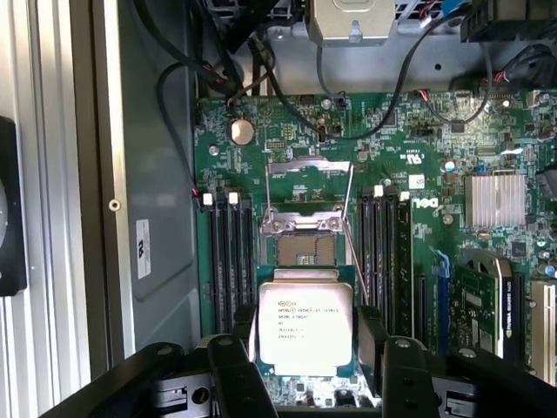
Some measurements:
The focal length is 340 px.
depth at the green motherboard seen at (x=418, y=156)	28.6 centimeters.
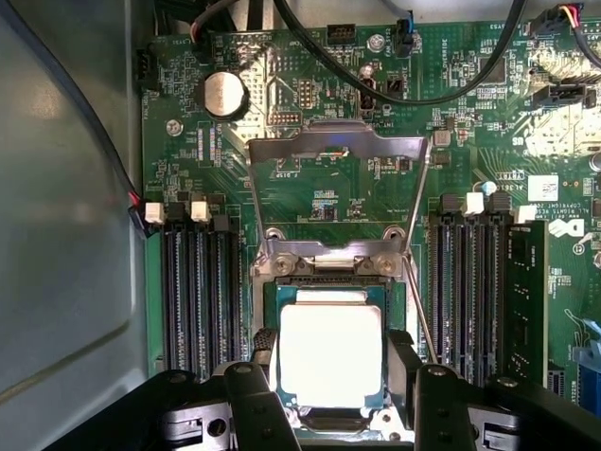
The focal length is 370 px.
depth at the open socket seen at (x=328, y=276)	16.8 centimeters.
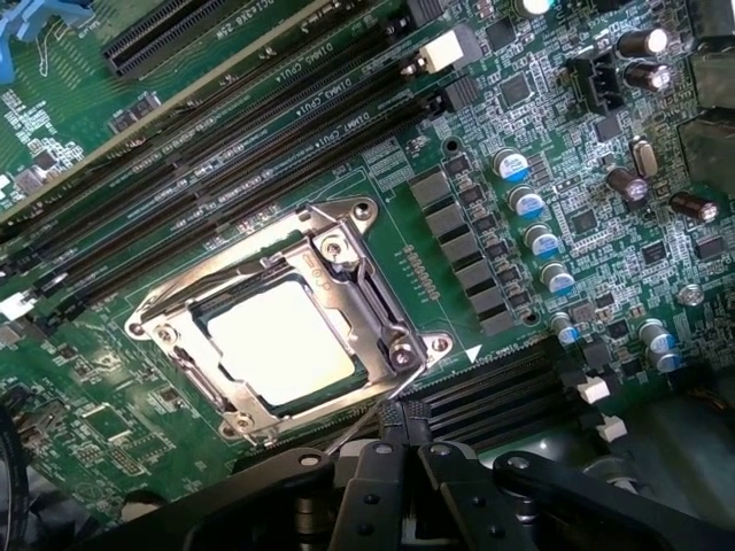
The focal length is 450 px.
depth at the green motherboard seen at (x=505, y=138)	13.0 centimeters.
